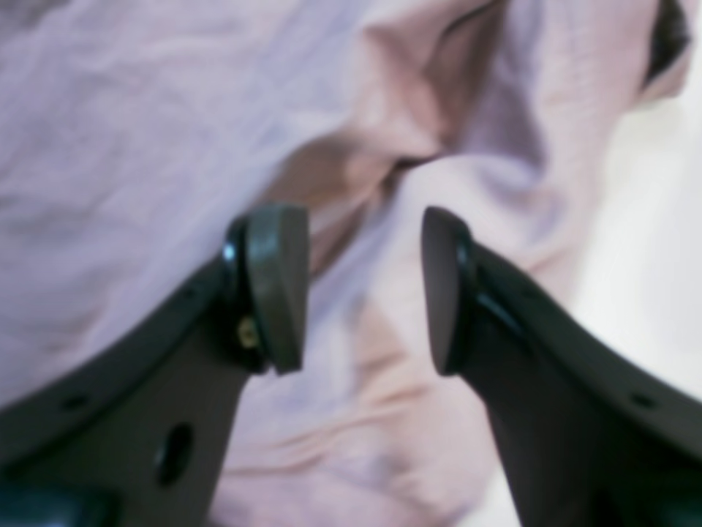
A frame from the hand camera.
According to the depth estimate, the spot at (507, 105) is 18.0 centimeters from the camera.
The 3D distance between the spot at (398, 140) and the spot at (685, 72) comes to 13.8 centimeters.
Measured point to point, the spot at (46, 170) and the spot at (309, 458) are 19.2 centimeters apart.
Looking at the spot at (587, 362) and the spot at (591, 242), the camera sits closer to the spot at (587, 362).
